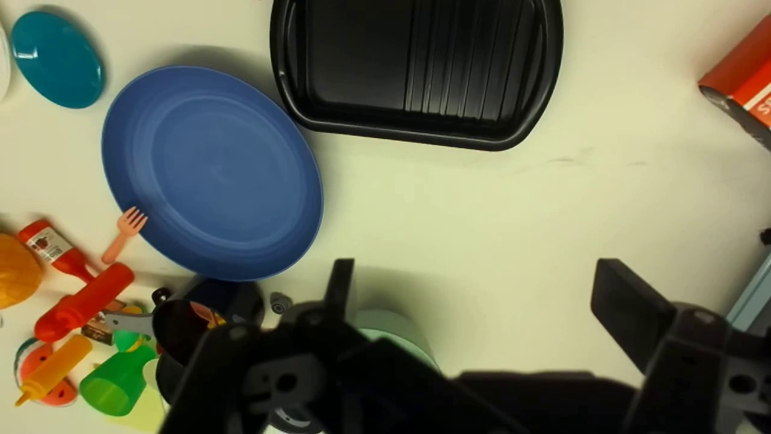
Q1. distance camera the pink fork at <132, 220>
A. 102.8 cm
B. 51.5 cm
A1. B

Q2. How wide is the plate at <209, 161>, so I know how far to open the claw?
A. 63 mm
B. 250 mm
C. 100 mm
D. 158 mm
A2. B

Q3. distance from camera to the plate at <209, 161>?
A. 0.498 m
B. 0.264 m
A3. A

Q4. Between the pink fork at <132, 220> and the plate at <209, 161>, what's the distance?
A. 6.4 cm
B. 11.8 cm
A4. B

